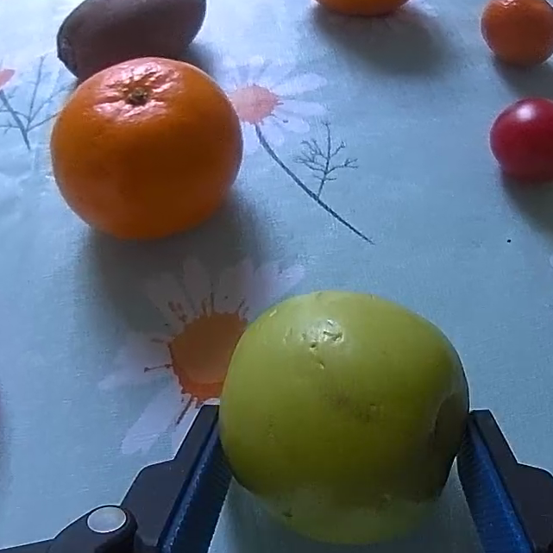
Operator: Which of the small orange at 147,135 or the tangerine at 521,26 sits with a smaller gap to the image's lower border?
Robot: The small orange.
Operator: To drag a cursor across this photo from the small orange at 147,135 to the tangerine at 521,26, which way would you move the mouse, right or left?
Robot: Right.
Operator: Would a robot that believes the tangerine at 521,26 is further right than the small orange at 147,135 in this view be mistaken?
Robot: No.
